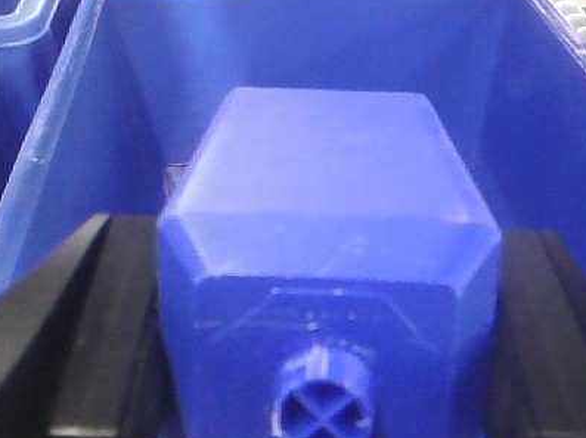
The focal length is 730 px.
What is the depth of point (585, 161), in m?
0.46
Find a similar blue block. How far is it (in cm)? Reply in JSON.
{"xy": [329, 269], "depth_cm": 7.8}
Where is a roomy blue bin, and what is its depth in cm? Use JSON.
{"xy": [566, 157], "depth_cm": 48.4}
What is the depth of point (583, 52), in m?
0.48
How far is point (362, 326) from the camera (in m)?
0.08
